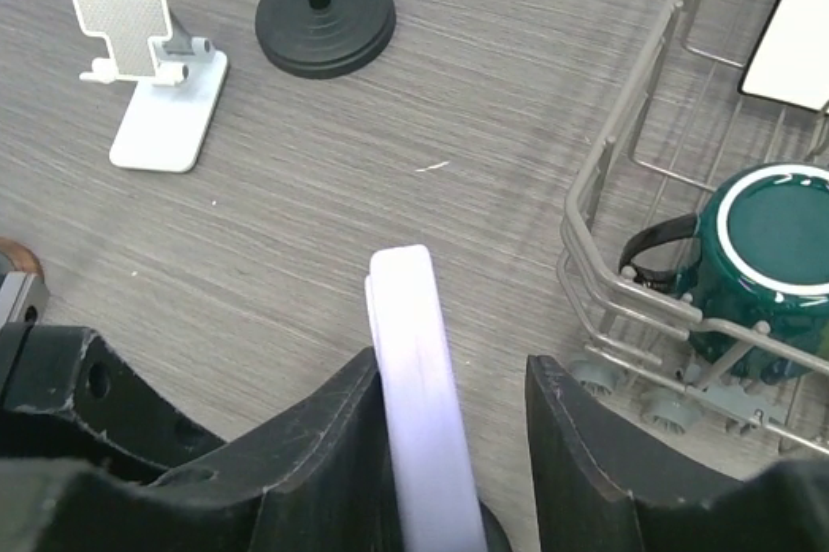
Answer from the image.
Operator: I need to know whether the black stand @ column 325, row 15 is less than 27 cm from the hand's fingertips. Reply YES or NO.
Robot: NO
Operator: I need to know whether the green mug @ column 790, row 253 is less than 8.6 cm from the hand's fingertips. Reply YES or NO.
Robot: NO
